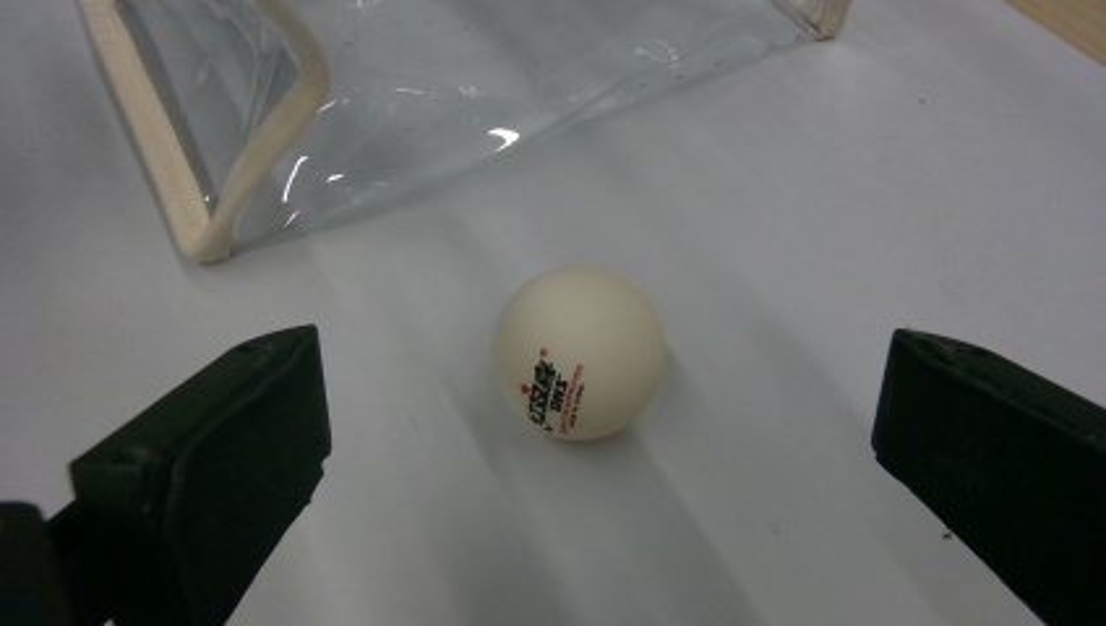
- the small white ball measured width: 0.04 metres
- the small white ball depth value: 0.11 metres
